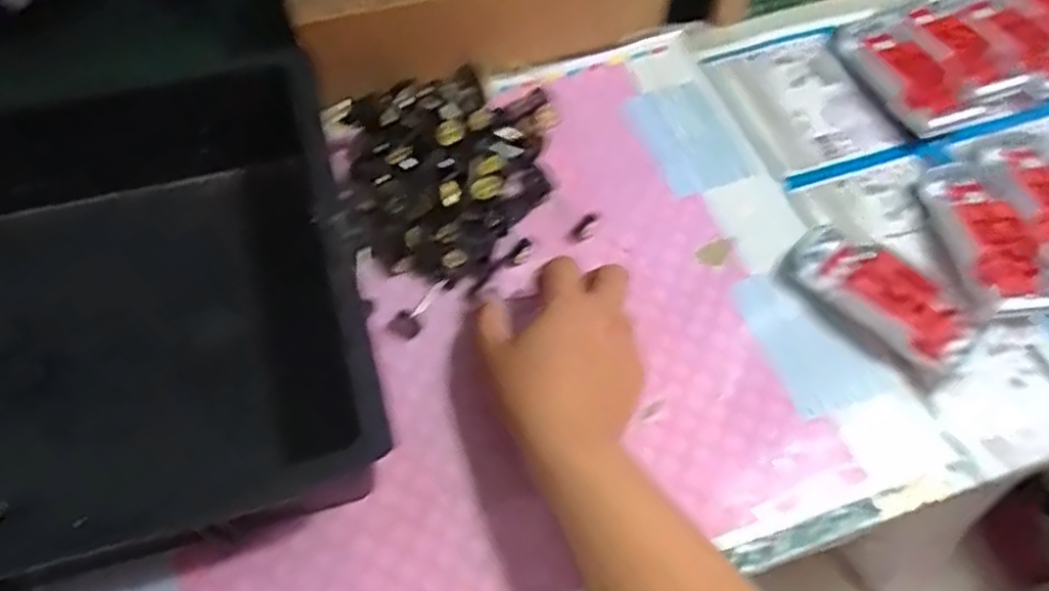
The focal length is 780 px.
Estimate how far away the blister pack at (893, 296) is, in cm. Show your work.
Opposite edges: (801, 236), (961, 360)
True size ≈ 13.9 cm
Apparent size = √((961 - 801)² + (360 - 236)²) = 202 px
Depth = focal length · true size / apparent size = 780 · 13.9 / 202 = 53.7 cm
